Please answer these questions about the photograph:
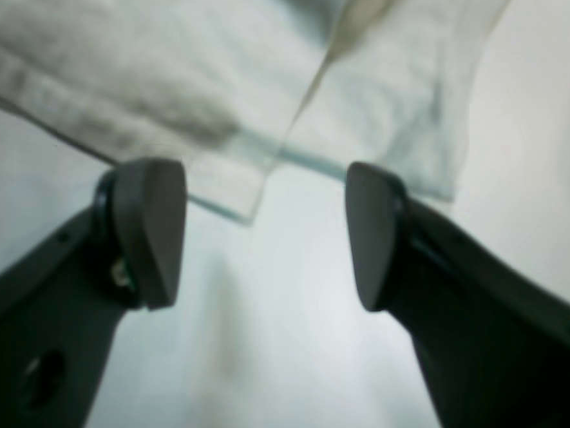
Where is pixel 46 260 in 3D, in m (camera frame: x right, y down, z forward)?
(-0.048, 0.009, 0.068)

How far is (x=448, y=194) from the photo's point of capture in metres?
0.196

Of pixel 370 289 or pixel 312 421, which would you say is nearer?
pixel 370 289

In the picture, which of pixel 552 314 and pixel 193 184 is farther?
pixel 193 184

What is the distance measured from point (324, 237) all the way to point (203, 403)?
0.101 metres

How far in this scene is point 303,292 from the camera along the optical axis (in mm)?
179

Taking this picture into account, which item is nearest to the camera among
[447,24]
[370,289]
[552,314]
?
[552,314]

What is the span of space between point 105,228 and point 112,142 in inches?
3.18

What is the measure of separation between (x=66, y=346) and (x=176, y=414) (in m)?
0.123

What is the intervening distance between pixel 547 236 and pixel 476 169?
0.224 feet

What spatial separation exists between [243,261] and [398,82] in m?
0.117

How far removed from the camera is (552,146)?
212 mm

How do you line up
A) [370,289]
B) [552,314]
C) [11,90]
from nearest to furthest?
[552,314] < [370,289] < [11,90]

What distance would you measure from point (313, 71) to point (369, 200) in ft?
0.306

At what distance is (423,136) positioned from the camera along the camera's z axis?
0.612 ft

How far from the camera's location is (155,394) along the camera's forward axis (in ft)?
0.537

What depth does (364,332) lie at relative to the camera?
193mm

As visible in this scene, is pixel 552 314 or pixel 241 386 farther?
pixel 241 386

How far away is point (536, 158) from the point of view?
21.0cm

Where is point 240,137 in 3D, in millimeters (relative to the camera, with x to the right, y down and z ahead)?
(-20, -35, 159)

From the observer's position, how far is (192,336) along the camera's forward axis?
0.165m

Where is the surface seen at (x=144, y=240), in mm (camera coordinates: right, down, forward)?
(-32, 6, 79)

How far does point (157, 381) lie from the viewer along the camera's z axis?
16.3 cm
